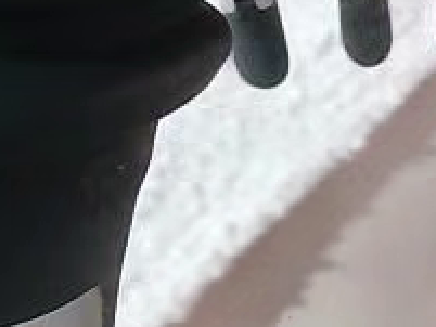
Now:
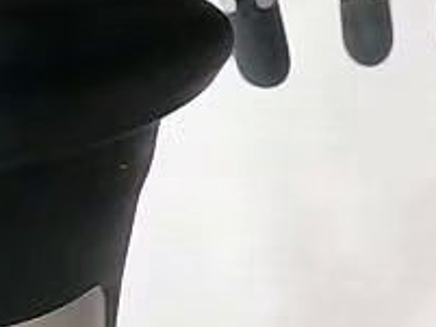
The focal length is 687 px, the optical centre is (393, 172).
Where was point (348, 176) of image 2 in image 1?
hidden
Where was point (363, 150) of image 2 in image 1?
hidden
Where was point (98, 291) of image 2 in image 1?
on the gripper
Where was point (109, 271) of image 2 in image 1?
on the gripper
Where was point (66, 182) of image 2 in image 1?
on the gripper
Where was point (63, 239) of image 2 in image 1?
on the gripper
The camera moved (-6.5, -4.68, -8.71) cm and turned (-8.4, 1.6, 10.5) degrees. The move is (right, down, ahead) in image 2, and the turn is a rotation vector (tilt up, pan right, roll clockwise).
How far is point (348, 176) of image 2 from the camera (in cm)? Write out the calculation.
In image 1: hidden, so can't triangulate
Depth by eye ≈ 29.8 cm
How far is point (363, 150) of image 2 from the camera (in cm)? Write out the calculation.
In image 1: hidden, so can't triangulate
Depth by eye ≈ 29.9 cm
